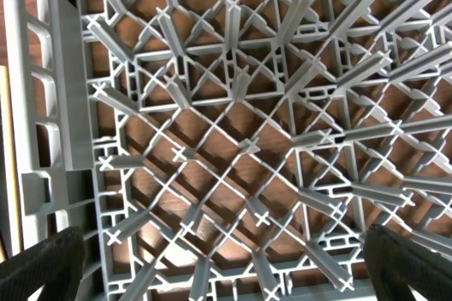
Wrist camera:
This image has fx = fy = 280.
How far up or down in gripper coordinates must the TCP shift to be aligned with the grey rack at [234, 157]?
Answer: 53 millimeters down
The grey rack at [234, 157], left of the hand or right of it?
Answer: right
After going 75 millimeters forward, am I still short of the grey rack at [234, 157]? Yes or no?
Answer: Yes
